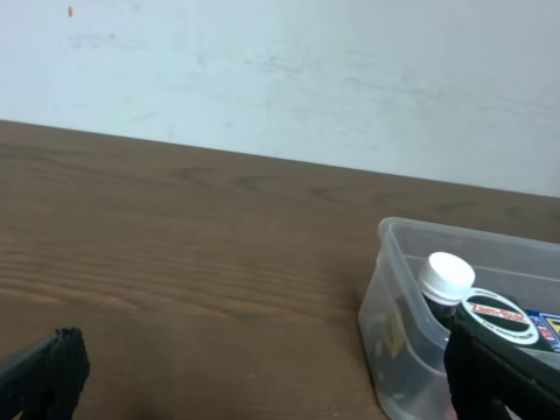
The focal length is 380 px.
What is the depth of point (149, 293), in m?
0.331
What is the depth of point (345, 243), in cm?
45.2
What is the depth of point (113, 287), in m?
0.329
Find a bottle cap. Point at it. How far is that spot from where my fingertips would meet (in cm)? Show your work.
Where the fingertips would meet: pixel (253, 345), depth ≈ 9.5 cm
Bottle cap: pixel (448, 277), depth ≈ 23.1 cm
Ahead = object depth - fingertip depth = 23.1 - 9.5 = 13.6 cm
Right of the fingertips ≈ 11.9 cm
Down from the fingertips ≈ 0.7 cm
Distance = √(ahead² + right² + down²) = √(13.6² + 11.9² + 0.7²) = 18.1 cm
